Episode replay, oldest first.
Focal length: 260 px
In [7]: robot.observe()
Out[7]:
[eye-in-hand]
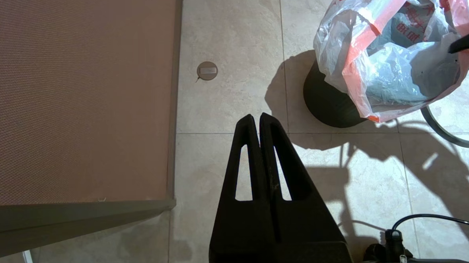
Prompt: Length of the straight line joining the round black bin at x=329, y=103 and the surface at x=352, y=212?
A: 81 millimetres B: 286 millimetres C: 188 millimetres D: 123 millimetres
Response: B

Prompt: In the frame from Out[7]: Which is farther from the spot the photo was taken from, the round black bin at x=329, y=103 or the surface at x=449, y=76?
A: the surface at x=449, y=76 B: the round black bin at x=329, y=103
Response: B

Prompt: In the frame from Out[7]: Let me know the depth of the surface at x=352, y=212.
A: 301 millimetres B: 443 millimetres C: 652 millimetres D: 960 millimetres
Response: C

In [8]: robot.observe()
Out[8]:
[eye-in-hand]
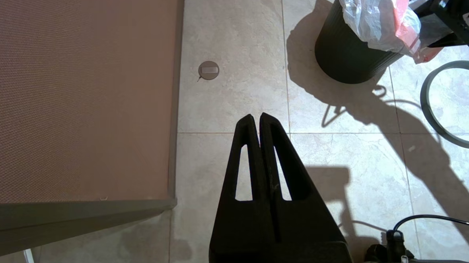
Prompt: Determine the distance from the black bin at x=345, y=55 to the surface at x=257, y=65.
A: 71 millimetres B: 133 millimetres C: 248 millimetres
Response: C

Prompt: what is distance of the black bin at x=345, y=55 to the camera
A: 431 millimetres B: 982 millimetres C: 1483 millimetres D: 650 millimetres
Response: D

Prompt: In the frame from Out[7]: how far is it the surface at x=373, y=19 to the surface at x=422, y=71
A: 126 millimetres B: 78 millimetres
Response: A

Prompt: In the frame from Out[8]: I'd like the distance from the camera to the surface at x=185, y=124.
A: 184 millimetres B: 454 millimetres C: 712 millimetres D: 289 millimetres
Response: C

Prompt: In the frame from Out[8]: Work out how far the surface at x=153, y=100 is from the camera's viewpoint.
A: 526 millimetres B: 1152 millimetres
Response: A

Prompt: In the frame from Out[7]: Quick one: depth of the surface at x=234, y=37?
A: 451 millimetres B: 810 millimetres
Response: B

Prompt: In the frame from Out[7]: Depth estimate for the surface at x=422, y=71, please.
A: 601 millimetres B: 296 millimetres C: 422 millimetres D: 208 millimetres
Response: C

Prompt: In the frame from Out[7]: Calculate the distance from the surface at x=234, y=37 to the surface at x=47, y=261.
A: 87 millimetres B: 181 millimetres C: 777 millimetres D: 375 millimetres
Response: C

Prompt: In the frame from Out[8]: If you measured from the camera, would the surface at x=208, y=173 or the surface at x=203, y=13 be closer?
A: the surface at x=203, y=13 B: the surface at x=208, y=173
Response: B

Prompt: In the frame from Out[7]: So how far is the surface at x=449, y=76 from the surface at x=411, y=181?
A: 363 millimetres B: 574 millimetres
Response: A

